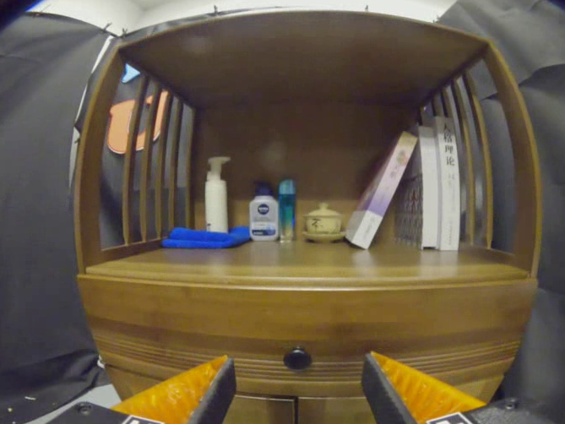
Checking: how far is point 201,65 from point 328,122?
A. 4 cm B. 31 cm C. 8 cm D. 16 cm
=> B
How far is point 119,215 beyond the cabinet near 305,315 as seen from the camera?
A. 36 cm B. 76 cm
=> B
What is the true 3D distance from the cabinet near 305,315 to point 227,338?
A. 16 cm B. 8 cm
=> B
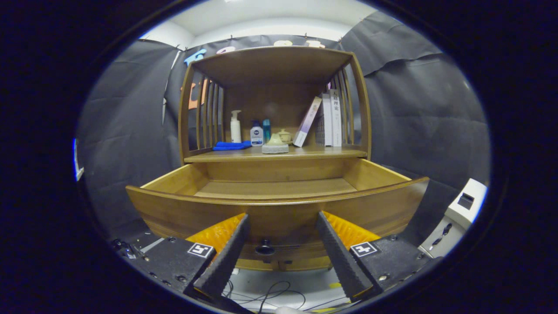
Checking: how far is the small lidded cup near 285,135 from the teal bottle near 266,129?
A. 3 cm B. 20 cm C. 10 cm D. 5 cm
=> C
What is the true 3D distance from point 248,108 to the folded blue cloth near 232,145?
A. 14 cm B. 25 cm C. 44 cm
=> B
